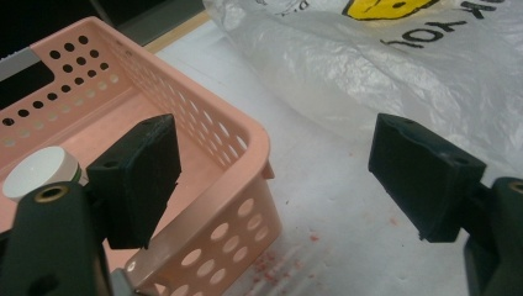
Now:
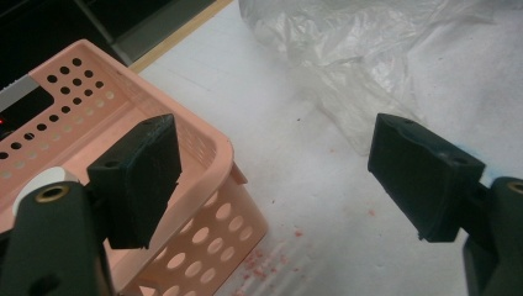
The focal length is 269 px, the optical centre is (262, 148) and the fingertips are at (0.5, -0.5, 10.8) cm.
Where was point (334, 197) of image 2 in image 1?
[353, 203]
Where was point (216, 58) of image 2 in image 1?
[228, 51]
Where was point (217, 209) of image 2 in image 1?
[240, 204]
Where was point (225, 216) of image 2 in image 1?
[246, 212]
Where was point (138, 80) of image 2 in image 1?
[155, 60]
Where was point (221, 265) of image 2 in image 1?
[232, 266]
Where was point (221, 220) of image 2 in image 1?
[242, 216]
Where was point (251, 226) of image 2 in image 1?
[267, 226]
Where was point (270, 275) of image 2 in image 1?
[283, 280]
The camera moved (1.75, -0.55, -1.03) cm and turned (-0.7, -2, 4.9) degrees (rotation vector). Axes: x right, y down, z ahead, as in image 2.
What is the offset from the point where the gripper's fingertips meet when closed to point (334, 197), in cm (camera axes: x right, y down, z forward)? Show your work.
In image 1: (353, 203)
Lens distortion: small
Corrected for the turn = (353, 203) rotated by (0.7, 2, -4.9) degrees = (368, 192)
Shift in x = 368 − 334 = 34 px
Pixels from centre = 368 − 262 = 106 px
Depth = (focal length × move right − pixels from centre × move ahead) / shift = (269 × 1.75 − 106 × (-1.03)) / 34 = (470.75 − (-109.18)) / 34 = 579.93 / 34 = 17.1 cm
Right of the camera = (x − centre x) × depth / focal length = (334 − 262) × 17.1 / 269 = 4.6 cm
Down from the camera = (y − centre y) × depth / focal length = (197 − 148) × 17.1 / 269 = 3.1 cm
Offset = (right, down, depth) − fingertips = (4.6, 3.1, 17.1) − (0.5, -0.5, 10.8) = (4.1, 3.6, 6.3) cm
Would the fingertips close on that exact spot? no
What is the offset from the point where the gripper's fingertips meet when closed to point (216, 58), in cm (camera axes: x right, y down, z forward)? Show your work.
In image 1: (228, 51)
Lens distortion: small
Corrected for the turn = (228, 51) rotated by (0.7, 2, -4.9) degrees = (229, 51)
Shift in x = 229 − 216 = 13 px
Pixels from centre = 229 − 262 = -33 px
Depth = (focal length × move right − pixels from centre × move ahead) / shift = (269 × 1.75 − (-33) × (-1.03)) / 13 = (470.75 − 33.99) / 13 = 436.76 / 13 = 33.6 cm
Right of the camera = (x − centre x) × depth / focal length = (216 − 262) × 33.6 / 269 = -5.7 cm
Down from the camera = (y − centre y) × depth / focal length = (58 − 148) × 33.6 / 269 = -11.2 cm
Offset = (right, down, depth) − fingertips = (-5.7, -11.2, 33.6) − (0.5, -0.5, 10.8) = (-6.2, -10.7, 22.8) cm
Would the fingertips close on that exact spot? no
